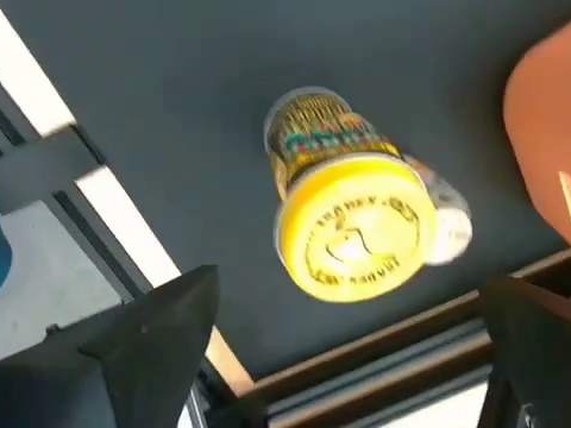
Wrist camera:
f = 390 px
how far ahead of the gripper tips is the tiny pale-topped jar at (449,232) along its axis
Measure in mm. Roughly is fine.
69 mm forward.
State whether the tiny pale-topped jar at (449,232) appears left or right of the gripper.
Easy: right.
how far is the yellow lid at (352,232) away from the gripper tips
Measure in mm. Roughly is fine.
Around 15 mm, I'd say.
